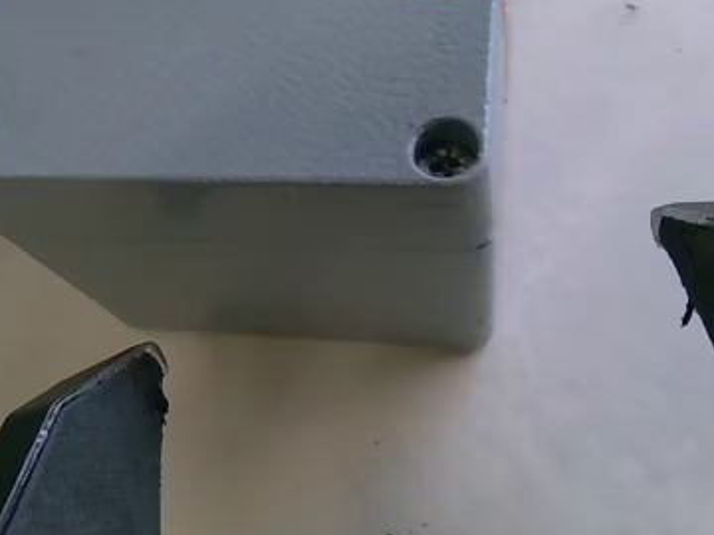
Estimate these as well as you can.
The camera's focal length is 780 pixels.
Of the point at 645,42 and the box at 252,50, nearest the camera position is the box at 252,50.
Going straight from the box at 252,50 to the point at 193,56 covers 0.8 cm.
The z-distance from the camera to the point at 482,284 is 11.4 cm.
